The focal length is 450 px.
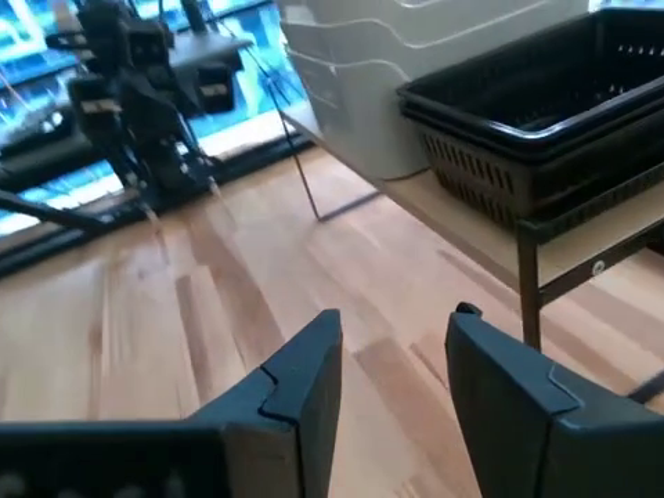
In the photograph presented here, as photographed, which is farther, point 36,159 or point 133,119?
point 36,159

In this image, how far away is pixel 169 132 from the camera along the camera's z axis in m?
0.706

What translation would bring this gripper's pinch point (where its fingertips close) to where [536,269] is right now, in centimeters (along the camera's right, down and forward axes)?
(7.1, -1.0, 7.9)

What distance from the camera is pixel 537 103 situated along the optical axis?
280 mm

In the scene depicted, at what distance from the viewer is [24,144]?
3.501 feet

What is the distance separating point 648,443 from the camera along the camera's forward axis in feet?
0.139

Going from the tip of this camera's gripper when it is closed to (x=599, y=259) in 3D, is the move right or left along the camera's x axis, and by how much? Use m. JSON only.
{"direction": "right", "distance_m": 0.109}

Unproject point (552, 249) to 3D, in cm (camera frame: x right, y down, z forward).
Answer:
(10.5, 0.0, 20.8)

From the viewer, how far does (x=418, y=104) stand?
23.6cm

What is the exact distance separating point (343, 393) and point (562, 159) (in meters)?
0.256

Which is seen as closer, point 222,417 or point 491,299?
point 222,417

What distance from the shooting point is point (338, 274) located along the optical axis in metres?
0.491

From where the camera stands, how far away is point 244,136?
2.858 ft

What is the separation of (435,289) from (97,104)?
16.72 inches

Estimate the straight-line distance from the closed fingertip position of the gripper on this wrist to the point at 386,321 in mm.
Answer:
311

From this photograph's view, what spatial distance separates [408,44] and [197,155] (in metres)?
0.591

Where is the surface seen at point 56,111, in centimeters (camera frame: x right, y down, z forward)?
(-64.2, -32.1, 107.1)

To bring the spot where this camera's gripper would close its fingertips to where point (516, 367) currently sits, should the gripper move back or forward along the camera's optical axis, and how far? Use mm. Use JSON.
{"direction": "back", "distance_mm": 35}

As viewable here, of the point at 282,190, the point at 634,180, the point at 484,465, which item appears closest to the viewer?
the point at 484,465

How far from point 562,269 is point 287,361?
167mm

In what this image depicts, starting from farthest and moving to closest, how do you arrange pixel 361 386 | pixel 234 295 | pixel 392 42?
pixel 234 295, pixel 361 386, pixel 392 42

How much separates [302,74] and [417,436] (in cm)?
28.0

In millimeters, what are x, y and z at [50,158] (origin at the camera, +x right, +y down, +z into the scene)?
(-638, -206, 1045)

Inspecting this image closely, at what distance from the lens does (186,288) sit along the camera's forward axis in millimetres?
546

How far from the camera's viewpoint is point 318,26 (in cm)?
26.7

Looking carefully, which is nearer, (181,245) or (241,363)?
(241,363)

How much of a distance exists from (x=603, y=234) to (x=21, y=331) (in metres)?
0.632
